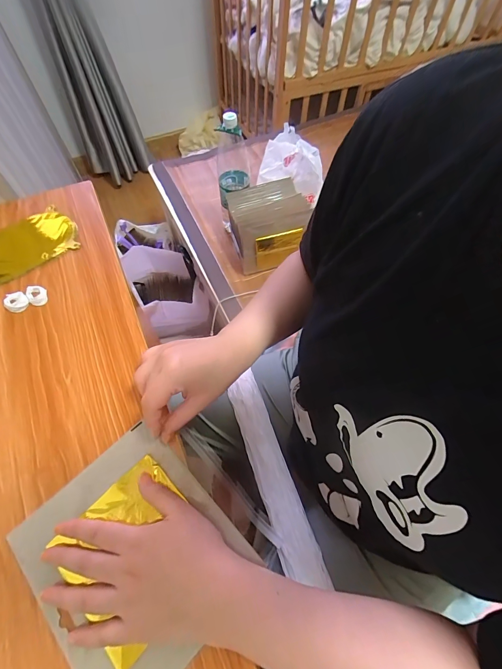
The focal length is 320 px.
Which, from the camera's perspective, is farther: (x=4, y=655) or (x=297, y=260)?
(x=297, y=260)

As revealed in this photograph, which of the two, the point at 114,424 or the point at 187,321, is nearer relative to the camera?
the point at 114,424

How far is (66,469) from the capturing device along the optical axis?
0.336 metres

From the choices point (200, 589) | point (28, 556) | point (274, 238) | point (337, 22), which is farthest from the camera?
point (337, 22)

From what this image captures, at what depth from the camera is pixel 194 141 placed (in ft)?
5.788

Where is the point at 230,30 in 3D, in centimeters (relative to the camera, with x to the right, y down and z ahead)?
(-8.5, -126.1, 130.6)

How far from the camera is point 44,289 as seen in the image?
0.447 m

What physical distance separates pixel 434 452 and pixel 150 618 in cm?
25.5

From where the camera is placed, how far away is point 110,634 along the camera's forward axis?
10.01 inches

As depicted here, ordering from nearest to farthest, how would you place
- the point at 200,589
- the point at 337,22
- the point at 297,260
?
the point at 200,589 < the point at 297,260 < the point at 337,22

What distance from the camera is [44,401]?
1.215 feet

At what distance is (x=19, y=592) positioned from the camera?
0.280 m

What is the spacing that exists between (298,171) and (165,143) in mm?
1293

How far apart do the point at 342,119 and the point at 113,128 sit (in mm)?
1251

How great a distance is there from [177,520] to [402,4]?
1670 mm

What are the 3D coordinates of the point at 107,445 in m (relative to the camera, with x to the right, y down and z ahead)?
(-0.159, 0.123, 0.349)

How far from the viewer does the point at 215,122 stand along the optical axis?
69.27 inches

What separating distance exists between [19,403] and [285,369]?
0.406 m

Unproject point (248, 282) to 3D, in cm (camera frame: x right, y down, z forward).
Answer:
(-0.8, -14.9, 90.6)

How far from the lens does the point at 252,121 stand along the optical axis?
1.508 meters

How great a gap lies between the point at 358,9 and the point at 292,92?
301mm

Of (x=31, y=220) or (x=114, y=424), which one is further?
(x=31, y=220)

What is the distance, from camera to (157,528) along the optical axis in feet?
0.932
